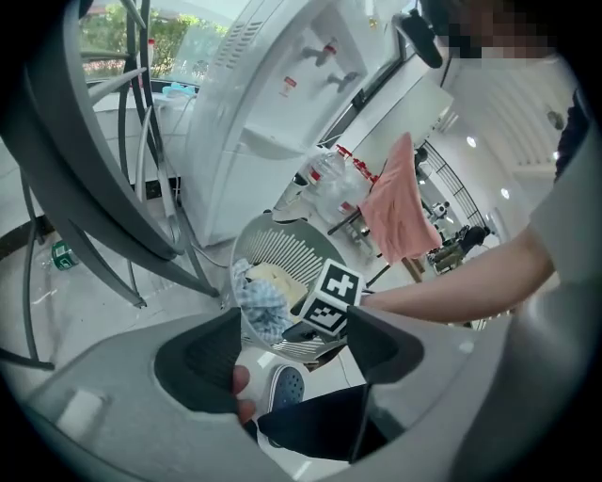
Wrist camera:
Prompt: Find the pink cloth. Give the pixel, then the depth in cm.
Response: (399,202), 69.5cm

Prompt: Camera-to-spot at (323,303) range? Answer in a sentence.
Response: The depth of the spot at (323,303) is 17.1cm.

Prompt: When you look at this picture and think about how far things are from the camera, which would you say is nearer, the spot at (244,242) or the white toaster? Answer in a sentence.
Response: This image doesn't seem to have a white toaster in it.

